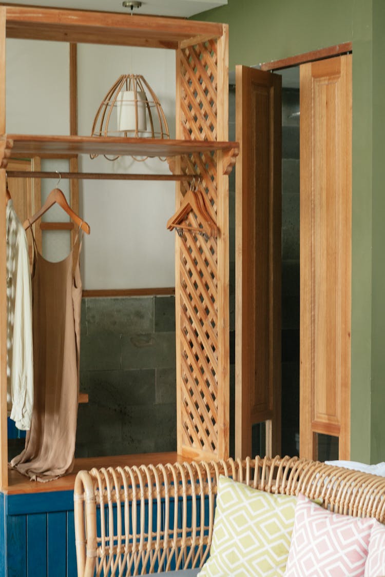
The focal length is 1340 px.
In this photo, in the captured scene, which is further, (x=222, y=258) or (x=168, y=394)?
(x=168, y=394)

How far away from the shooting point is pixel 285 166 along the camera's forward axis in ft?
33.8

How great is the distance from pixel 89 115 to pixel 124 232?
2.88 feet

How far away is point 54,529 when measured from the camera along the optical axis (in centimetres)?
565

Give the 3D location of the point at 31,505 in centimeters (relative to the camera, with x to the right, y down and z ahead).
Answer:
(-67, 91, 561)

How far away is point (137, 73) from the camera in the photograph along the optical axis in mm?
9488

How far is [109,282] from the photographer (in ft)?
31.0

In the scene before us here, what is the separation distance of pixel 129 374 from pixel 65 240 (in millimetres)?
1099

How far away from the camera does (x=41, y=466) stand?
19.7 feet

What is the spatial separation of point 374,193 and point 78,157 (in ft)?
11.0

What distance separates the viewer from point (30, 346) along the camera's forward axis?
572 cm

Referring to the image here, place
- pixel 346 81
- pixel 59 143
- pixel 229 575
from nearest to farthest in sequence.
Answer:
pixel 229 575
pixel 59 143
pixel 346 81

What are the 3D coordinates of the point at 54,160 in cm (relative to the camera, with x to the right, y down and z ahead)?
(-94, -88, 917)

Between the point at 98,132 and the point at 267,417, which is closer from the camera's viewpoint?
the point at 267,417

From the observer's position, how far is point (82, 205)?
9.31 m

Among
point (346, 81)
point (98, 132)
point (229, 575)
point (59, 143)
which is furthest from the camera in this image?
point (98, 132)

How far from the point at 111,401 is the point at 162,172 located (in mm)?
1697

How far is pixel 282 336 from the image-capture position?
1048 centimetres

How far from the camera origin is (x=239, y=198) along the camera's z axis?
23.7 ft

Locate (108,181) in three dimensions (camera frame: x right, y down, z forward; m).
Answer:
(-0.58, -0.75, 9.35)

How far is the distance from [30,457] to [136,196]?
146 inches

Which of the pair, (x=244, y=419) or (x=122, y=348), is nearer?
(x=244, y=419)

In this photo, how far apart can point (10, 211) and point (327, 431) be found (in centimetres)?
216
